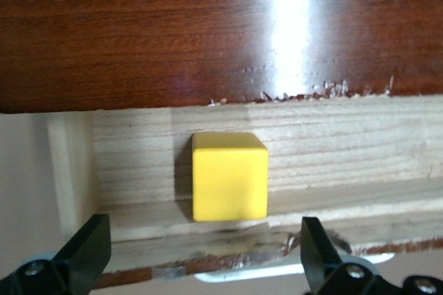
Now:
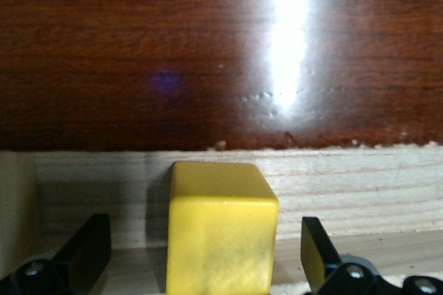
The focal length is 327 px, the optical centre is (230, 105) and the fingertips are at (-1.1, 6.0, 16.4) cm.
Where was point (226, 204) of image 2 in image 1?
[231, 152]
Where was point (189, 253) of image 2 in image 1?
[208, 187]
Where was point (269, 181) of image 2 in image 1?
[264, 145]
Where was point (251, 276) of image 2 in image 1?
[252, 204]
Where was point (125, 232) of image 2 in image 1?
[159, 188]
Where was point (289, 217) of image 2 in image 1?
[282, 173]
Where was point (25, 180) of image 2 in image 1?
[89, 149]
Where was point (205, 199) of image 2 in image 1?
[217, 149]
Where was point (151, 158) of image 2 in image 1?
[175, 131]
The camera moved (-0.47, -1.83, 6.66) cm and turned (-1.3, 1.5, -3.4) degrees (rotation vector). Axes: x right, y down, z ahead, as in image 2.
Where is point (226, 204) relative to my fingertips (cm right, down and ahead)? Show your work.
Match in image 1: (231, 152)
Lens distortion: small
With the camera's turn undone = (231, 152) rotated by (1.3, -1.5, 3.4) degrees = (220, 144)
Parallax in y = 144 − 204 = -60 px
Pixels from centre = 144 − 105 = 39 px
Depth = (focal length × move down − pixels from centre × move ahead) / parallax = (327 × (-1.83) − 39 × 6.66) / (-60) = (-598.41 − 259.74) / (-60) = -858.15 / (-60) = 14.3 cm
Right of the camera = (x − centre x) × depth / focal length = (226 − 230) × 14.3 / 327 = -0.2 cm
Down from the camera = (y − centre y) × depth / focal length = (204 − 105) × 14.3 / 327 = 4.3 cm
From the fingertips = (right, down, depth) − fingertips = (-0.2, 4.3, 14.3) − (-1.1, 6.0, 16.4) = (0.9, -1.7, -2.1) cm
Between the fingers? no
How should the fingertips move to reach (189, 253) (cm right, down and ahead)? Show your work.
Match in image 1: (208, 187)
Lens distortion: small
With the camera's turn undone = (208, 187) rotated by (1.3, -1.5, 3.4) degrees = (195, 178)
Parallax in y = 178 − 253 = -75 px
Pixels from centre = 178 − 105 = 73 px
Depth = (focal length × move down − pixels from centre × move ahead) / parallax = (327 × (-1.83) − 73 × 6.66) / (-75) = (-598.41 − 486.18) / (-75) = -1084.59 / (-75) = 14.5 cm
Right of the camera = (x − centre x) × depth / focal length = (189 − 230) × 14.5 / 327 = -1.8 cm
Down from the camera = (y − centre y) × depth / focal length = (253 − 105) × 14.5 / 327 = 6.6 cm
From the fingertips = (right, down, depth) − fingertips = (-1.8, 6.6, 14.5) − (-1.1, 6.0, 16.4) = (-0.7, 0.6, -1.9) cm
Between the fingers? yes
